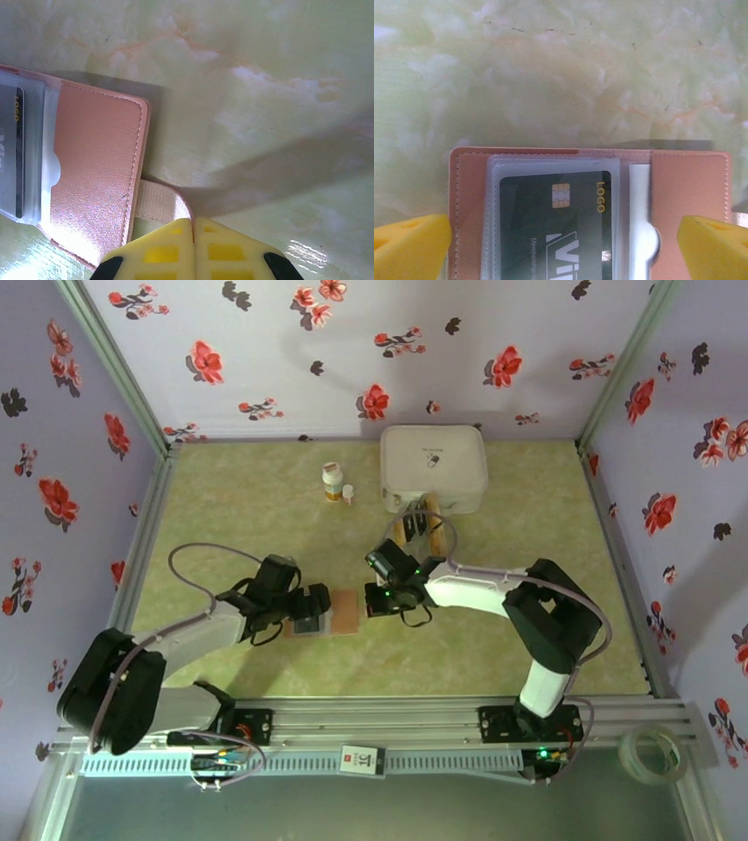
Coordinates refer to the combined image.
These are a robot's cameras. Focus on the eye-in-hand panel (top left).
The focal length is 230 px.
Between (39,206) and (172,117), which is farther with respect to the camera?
(39,206)

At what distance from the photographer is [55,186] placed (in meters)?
0.133

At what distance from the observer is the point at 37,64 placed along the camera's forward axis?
14.1 cm

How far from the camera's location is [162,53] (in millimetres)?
109

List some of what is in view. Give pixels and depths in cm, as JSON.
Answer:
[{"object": "elastic strap", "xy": [156, 201], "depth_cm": 11.8}]

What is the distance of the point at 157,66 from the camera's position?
11.1 centimetres

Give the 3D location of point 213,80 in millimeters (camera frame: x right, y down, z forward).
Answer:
(11, -27, 102)

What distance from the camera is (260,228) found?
4.03 inches

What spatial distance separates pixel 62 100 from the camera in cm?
12.4

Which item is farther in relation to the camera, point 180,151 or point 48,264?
point 48,264

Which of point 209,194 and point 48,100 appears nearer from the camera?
point 209,194

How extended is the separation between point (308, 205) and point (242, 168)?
0.101ft

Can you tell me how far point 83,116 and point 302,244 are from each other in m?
0.121

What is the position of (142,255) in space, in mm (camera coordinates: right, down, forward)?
(-14, 34, 67)

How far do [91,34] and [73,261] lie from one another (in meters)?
0.144

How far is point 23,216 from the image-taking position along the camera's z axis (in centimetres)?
14.4

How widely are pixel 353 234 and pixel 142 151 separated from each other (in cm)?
9.6

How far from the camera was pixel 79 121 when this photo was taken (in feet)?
0.395
